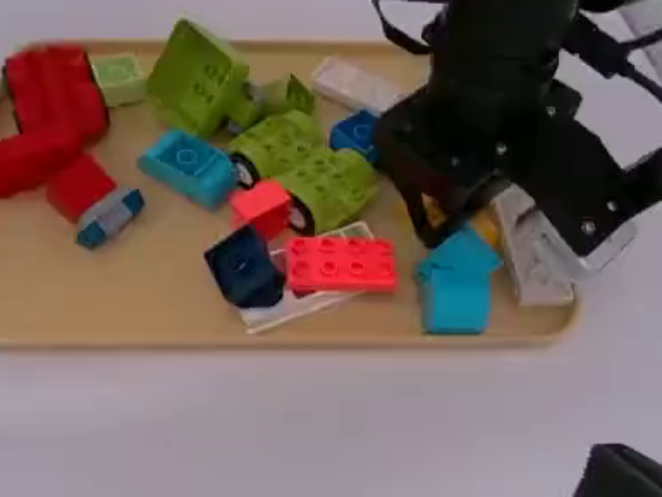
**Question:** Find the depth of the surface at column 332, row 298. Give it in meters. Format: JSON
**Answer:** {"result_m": 0.398}

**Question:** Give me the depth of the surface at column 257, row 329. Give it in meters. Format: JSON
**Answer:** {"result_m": 0.384}

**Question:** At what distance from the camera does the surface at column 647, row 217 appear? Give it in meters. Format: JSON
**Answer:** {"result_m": 0.486}

